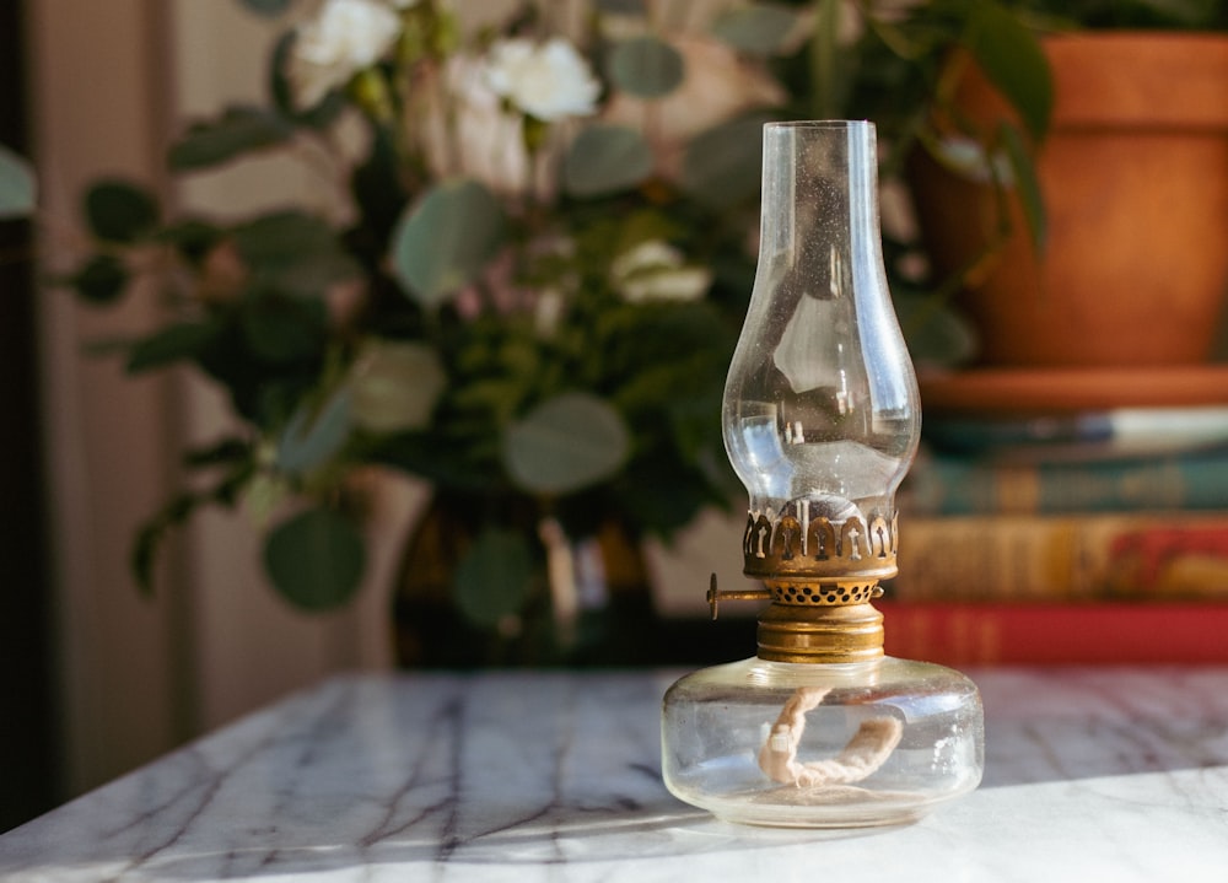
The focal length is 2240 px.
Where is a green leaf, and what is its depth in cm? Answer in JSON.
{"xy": [1025, 184], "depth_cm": 82.0}
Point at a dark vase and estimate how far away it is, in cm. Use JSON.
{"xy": [548, 604], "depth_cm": 91.3}
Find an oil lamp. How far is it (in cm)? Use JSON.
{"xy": [819, 529], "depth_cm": 60.4}
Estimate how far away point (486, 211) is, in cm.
84.5
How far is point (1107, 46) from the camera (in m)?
0.897
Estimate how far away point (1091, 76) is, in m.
0.900
